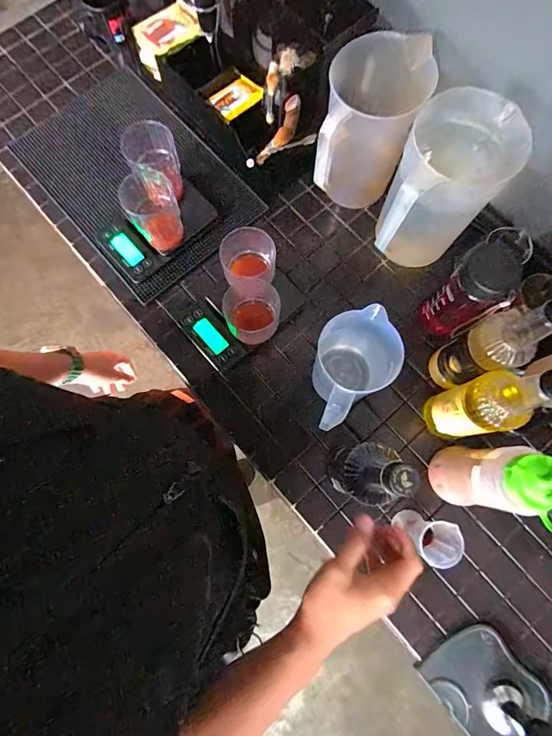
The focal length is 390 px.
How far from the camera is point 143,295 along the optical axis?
69.1 centimetres

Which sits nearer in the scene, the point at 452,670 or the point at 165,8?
the point at 452,670

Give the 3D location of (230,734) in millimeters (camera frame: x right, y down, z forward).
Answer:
(-40, 316, 337)

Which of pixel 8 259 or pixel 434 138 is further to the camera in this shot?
pixel 8 259

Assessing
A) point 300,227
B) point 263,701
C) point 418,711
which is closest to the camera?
point 263,701

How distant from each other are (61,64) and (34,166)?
26.3 centimetres

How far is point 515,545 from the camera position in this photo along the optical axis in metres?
0.600

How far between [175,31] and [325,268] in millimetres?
512

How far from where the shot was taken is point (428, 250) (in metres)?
0.663

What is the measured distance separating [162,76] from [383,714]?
1.908m

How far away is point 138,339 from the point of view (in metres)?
1.564

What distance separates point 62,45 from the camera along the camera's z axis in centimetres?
83.9

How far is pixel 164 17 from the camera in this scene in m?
0.727

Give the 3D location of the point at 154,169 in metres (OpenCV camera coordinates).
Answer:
(-0.184, -0.301, 0.591)

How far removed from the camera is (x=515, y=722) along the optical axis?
1.680ft

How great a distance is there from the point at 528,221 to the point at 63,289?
164.6 centimetres

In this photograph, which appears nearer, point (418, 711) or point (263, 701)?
point (263, 701)

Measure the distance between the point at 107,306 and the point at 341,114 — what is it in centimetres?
126.6

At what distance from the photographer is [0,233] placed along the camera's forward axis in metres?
1.785

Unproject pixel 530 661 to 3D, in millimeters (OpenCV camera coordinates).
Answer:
(372, 429, 570)

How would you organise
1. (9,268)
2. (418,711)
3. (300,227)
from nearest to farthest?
(300,227) → (418,711) → (9,268)

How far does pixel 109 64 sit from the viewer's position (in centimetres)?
83.1

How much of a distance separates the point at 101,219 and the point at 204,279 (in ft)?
0.730
